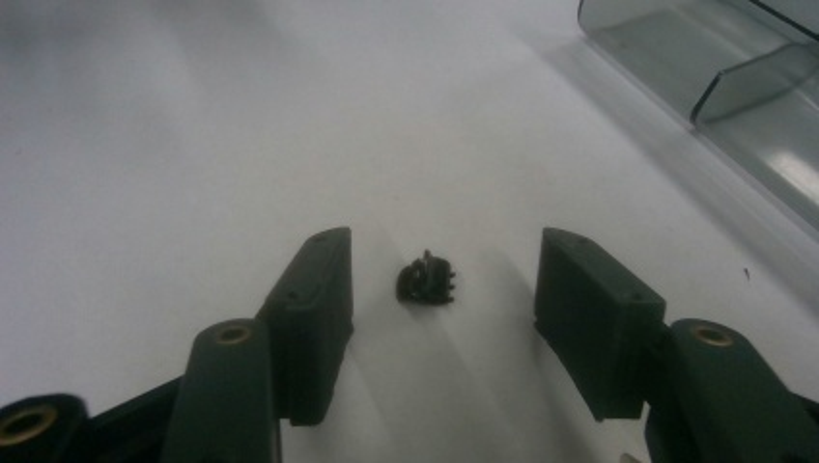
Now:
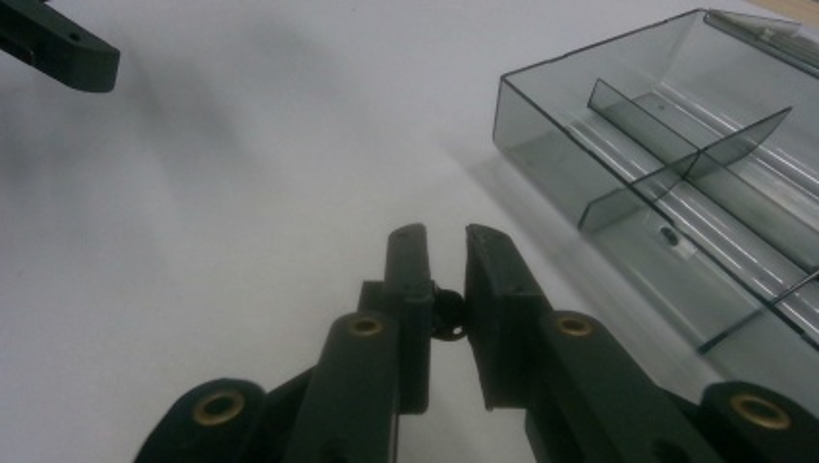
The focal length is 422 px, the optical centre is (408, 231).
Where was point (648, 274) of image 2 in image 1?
[779, 176]
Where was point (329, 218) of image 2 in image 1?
[375, 103]
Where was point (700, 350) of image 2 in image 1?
out of view
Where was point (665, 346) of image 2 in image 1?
[808, 259]
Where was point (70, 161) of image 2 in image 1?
[77, 38]
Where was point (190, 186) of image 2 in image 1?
[212, 66]
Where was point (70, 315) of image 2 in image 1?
[75, 198]
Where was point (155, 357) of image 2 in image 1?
[170, 246]
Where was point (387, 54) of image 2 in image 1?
out of view
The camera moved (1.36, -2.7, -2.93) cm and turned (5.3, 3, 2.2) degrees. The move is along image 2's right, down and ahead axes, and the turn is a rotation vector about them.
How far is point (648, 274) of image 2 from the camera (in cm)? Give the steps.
Match in image 1: (779, 176)
Lens distortion: small
Without the rotation = (779, 176) rotated by (-5.3, -3, -2.2) degrees = (737, 204)
Parallax in x = 737 - 648 = 89 px
Pixels from centre = 737 - 408 = 329 px
Depth = (focal length · move right - pixels from centre · move ahead) / parallax = (422 · 1.36 - 329 · (-2.93)) / 89 = (573.92 - (-963.97)) / 89 = 1537.89 / 89 = 17.3 cm
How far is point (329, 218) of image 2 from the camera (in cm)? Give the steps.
Match in image 1: (375, 103)
Lens distortion: small
Without the rotation = (375, 103) rotated by (-5.3, -3, -2.2) degrees = (350, 146)
Parallax in y = 146 - 218 = -72 px
Pixels from centre = 146 - 231 = -85 px
Depth = (focal length · move down - pixels from centre · move ahead) / parallax = (422 · (-2.7) - (-85) · (-2.93)) / (-72) = (-1139.4 - 249.05) / (-72) = -1388.45 / (-72) = 19.3 cm
